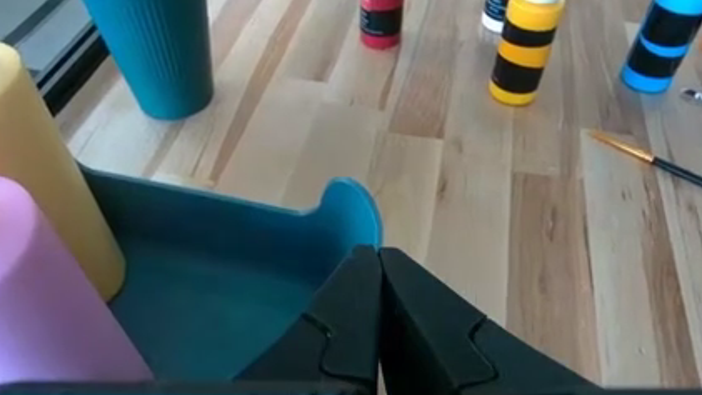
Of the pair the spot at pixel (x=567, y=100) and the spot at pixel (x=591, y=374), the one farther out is the spot at pixel (x=567, y=100).
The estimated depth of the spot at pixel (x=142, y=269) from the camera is 291 millimeters.
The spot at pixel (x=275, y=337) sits 266 millimeters from the camera.
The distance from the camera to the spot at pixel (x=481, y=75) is 407 millimeters.
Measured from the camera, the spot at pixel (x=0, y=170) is 192 millimeters away.
